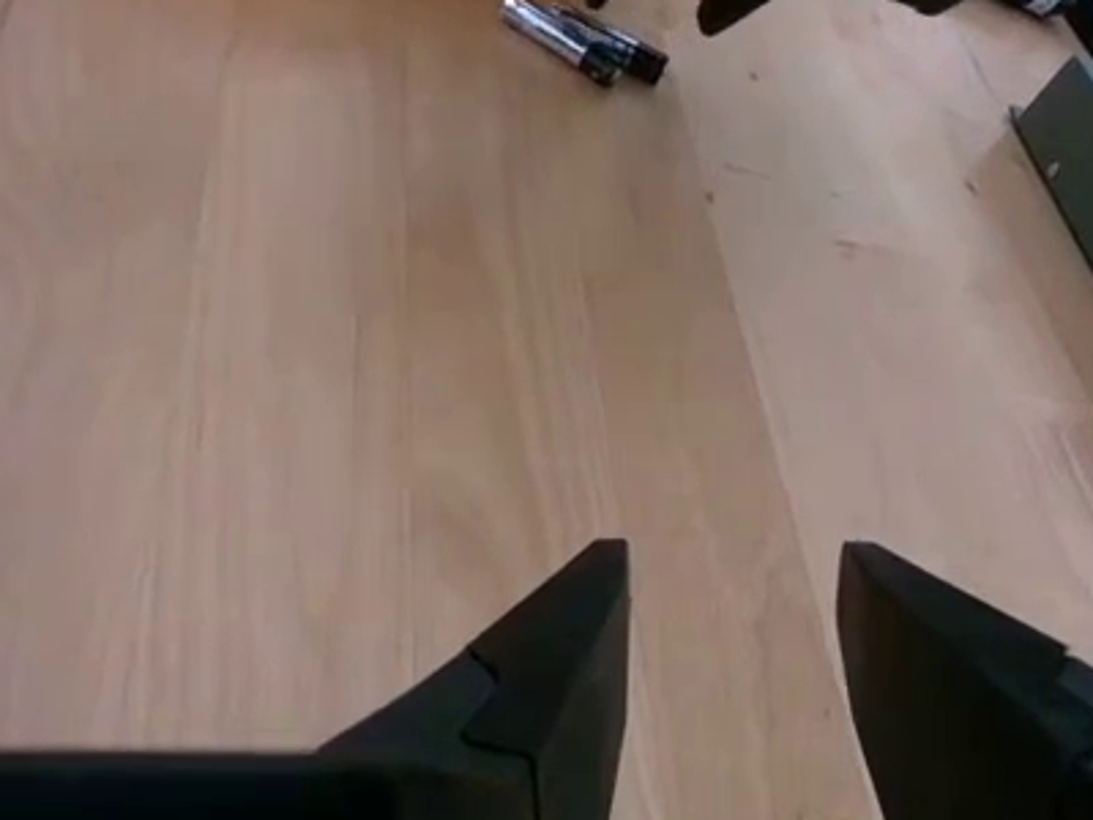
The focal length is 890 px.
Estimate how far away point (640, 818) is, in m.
0.165
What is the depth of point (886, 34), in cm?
41.0
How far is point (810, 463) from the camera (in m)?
0.235
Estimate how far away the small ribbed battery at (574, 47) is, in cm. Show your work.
True size ≈ 4.5 cm
Edge pixels: (503, 0), (617, 76)
Size in pixels = √((617 - 503)² + (76 - 0)²) = 137 px
Depth = focal length · true size / size in pixels = 890 · 4.5 / 137 = 29.2 cm
